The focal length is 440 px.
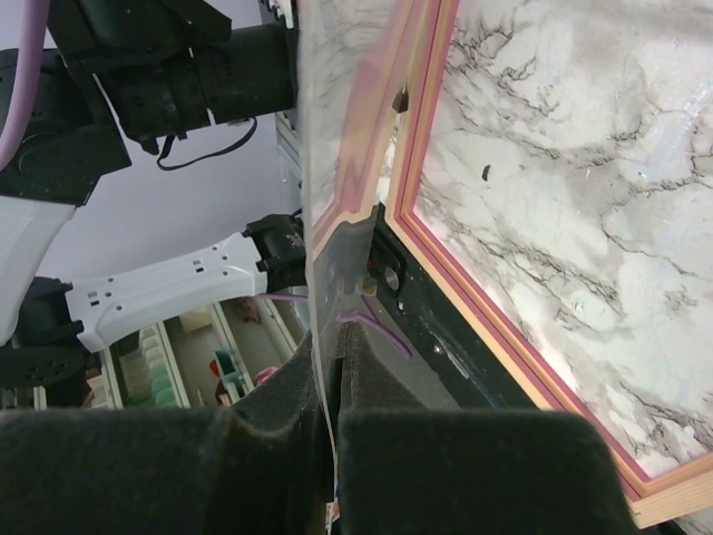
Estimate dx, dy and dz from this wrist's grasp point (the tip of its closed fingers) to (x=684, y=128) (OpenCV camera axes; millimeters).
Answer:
(162, -87, 58)

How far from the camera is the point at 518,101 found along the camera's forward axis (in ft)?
0.94

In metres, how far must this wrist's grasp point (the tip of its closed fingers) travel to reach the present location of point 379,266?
0.41

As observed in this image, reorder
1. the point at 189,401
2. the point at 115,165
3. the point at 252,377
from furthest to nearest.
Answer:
1. the point at 252,377
2. the point at 189,401
3. the point at 115,165

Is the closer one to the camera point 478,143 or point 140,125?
point 140,125

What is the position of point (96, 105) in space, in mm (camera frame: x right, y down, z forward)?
(-150, -94, 247)

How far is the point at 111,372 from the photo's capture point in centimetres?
241.7

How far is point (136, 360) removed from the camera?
256.5cm

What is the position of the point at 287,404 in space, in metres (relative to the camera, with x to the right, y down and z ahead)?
(-0.013, 0.024, 0.077)

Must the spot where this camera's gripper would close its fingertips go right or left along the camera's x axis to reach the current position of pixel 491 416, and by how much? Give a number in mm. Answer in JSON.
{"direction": "right", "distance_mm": 16}

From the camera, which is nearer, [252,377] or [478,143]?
[478,143]

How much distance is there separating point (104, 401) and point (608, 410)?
259.6cm

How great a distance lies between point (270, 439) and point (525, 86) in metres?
0.29

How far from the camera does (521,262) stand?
0.34m

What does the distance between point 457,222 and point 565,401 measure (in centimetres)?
17.1

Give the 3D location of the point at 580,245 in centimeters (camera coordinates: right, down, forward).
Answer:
(14.4, -1.6, 28.3)

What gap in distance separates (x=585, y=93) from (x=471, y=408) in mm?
347

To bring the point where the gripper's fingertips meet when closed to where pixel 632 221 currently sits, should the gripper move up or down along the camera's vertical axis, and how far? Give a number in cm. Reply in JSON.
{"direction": "up", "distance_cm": 4.7}

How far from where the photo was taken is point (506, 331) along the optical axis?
37.2cm

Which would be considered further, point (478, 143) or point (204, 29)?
point (478, 143)

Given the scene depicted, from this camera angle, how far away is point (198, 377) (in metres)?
2.49

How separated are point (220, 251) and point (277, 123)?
34.0 cm

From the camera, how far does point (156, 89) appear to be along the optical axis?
26.4 centimetres

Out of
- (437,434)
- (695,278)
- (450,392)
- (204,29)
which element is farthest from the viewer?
(450,392)

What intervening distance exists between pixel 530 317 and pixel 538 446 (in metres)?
0.34

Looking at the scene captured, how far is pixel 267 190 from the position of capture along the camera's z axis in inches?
32.63

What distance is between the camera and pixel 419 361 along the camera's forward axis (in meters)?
0.56
